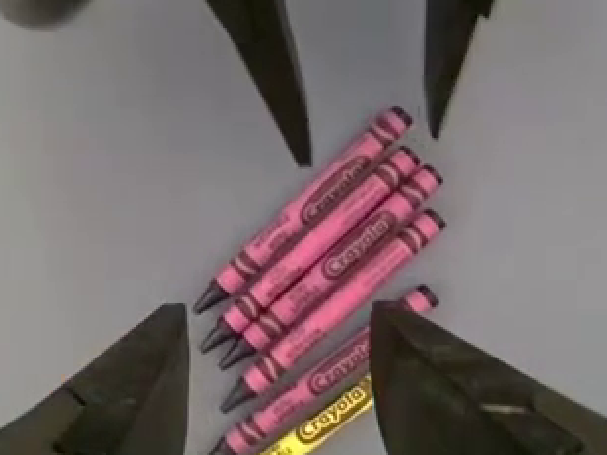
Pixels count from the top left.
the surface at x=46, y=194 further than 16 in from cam nope
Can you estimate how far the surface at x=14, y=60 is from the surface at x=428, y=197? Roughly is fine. 6 in
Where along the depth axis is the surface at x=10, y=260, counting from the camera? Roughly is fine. 8 in
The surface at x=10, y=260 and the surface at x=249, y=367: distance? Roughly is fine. 3 in
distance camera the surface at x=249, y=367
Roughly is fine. 8 in
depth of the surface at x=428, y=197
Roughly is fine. 8 in
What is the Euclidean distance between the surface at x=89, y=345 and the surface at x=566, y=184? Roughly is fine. 6 in
